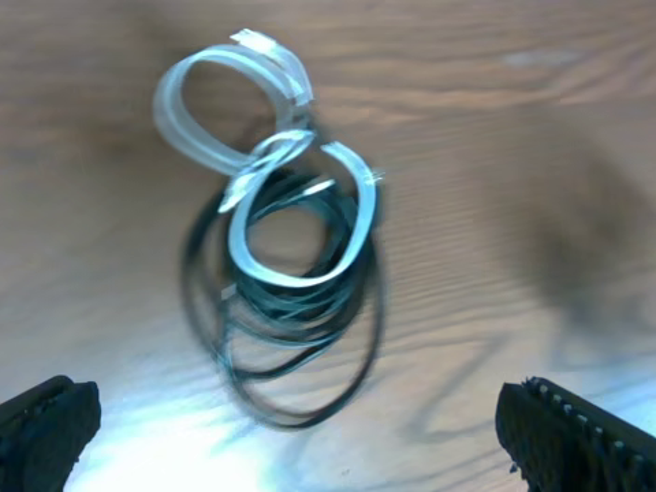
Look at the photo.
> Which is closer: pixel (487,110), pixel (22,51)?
Pixel (22,51).
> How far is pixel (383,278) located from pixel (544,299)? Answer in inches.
5.9 in.
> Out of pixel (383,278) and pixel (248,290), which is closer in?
Pixel (248,290).
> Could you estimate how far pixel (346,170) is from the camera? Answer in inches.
12.7 in.
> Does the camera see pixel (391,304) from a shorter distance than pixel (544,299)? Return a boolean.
True
